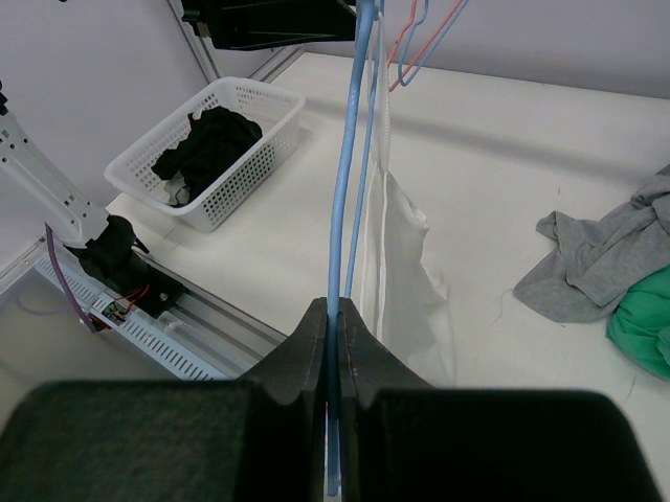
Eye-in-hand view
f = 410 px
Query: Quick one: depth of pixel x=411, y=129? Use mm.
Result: 825 mm
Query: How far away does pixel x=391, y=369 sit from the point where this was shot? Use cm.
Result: 8.3 cm
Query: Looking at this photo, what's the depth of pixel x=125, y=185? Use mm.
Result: 732 mm
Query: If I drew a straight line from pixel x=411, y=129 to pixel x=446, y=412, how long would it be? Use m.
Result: 0.851 m
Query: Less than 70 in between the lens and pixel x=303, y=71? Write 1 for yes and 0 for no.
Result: 1
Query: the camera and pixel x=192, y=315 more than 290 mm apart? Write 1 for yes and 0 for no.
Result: 1
